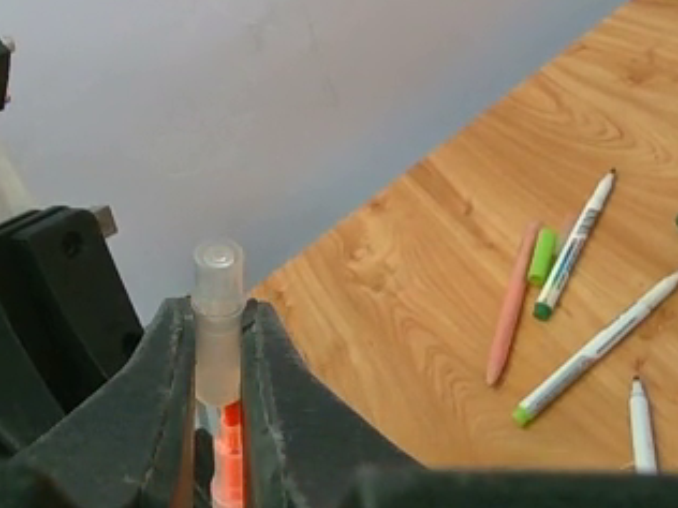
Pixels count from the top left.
I'm trying to figure out if the spot at pixel (159,363) or the spot at pixel (337,348) is closer to the camera. Which? Tell me briefly.
Looks like the spot at pixel (159,363).
Give me the range from the camera to the spot at pixel (65,470). Tell me briefly.
The spot at pixel (65,470) sits about 7.6 centimeters away.
distance camera the spot at pixel (39,166)
Tell me briefly.
Around 74.0 centimeters.
Of the spot at pixel (511,290) and the spot at pixel (561,46), which one is farther from the camera? Tell me briefly.
The spot at pixel (561,46) is deeper.
Please report the distance between the lens and the spot at pixel (196,127). Tell me briefly.
76.9 centimeters.
How far are the spot at pixel (337,348) and the spot at pixel (65,470) from each other? Tell me briefly.
Straight line: 58.1 centimeters.
